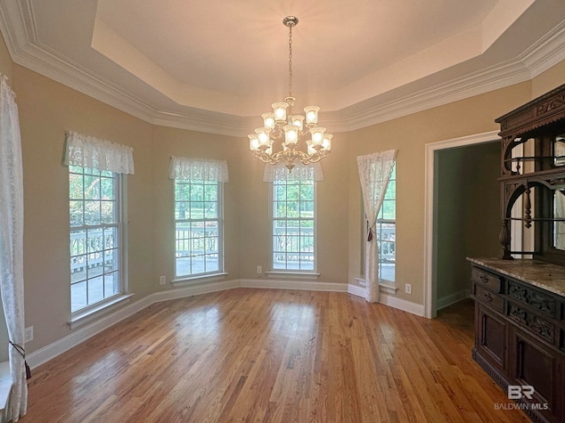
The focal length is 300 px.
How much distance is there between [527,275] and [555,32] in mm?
1993

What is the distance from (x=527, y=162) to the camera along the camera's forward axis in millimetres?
2966

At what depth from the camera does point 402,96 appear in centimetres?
386

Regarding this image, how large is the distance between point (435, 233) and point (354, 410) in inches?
98.3

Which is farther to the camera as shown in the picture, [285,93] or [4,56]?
[285,93]

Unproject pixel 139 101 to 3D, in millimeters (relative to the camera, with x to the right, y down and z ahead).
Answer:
(-1898, -1466, 3933)

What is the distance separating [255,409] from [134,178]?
3224 millimetres

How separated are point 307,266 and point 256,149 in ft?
8.90

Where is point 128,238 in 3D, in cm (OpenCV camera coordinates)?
(-205, 36, 396)

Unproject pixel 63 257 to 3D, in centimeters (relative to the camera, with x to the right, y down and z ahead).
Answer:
(-221, 47, 300)

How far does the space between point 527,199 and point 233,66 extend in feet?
11.1

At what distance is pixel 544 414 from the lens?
189cm

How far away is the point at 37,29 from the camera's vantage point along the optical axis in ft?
7.64

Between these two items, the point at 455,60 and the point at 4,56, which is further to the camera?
the point at 455,60

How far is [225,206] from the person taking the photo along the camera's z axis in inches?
200

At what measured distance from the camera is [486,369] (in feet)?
8.43

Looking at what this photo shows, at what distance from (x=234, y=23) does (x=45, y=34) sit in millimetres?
1554

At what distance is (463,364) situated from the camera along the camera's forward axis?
2.72m

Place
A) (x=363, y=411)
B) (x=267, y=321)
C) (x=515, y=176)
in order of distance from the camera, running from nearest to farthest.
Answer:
(x=363, y=411), (x=515, y=176), (x=267, y=321)

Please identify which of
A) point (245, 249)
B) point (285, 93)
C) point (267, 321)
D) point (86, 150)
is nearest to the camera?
point (86, 150)

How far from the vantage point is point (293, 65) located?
12.0 ft

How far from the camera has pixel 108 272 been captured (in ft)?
12.3

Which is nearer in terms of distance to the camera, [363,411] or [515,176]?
[363,411]
